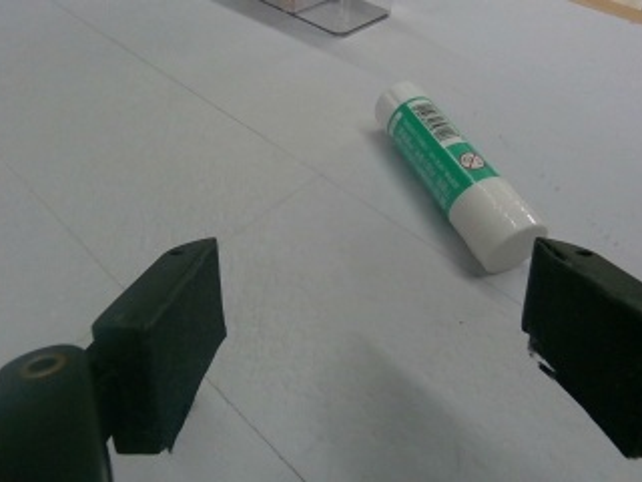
Q1. At what distance from the camera does the spot at [634, 59] appear?
(A) 19.0 cm (B) 28.1 cm
A1. B

Q2. Tell me how far into the scene the spot at [109, 406] sits, measured from the camera.
(A) 6.6 cm (B) 11.9 cm (C) 21.6 cm (D) 3.7 cm
A2. A

Q3. what is distance between the spot at [199, 175] and the spot at [109, 406]
(A) 13.8 cm (B) 9.4 cm (C) 20.2 cm
A3. A

Q4. Estimate how far from the lens the spot at [241, 410] is.
(A) 12.8 cm (B) 23.1 cm
A4. A

Q5. Seen from the camera, which is farther off, the spot at [235, 63] or the spot at [19, 233]?
(A) the spot at [19, 233] (B) the spot at [235, 63]
A5. B

Q6. What's the z-distance of the spot at [199, 175] from the camera?
(A) 19.2 cm (B) 83.2 cm (C) 39.9 cm (D) 173.5 cm
A6. A

Q7. The spot at [410, 133] is how far from the camera?
(A) 34.0 cm (B) 18.6 cm
A7. B

Q8. So how far is the spot at [19, 233] from the spot at [634, 59]?
(A) 16.9 cm (B) 36.2 cm (C) 77.5 cm
A8. B

